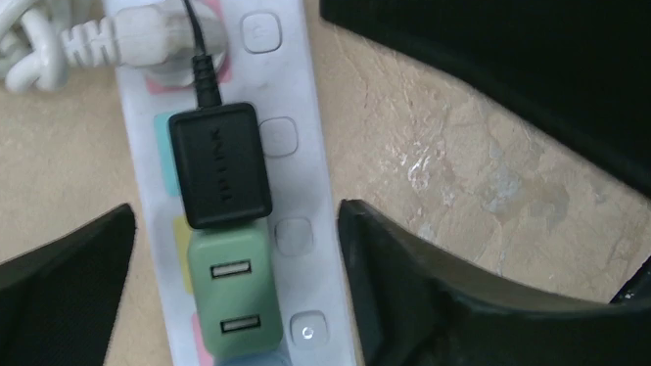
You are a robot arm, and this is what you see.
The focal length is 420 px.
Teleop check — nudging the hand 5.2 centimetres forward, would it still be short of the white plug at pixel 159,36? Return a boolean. false
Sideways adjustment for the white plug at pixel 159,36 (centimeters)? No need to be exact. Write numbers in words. left: three centimetres
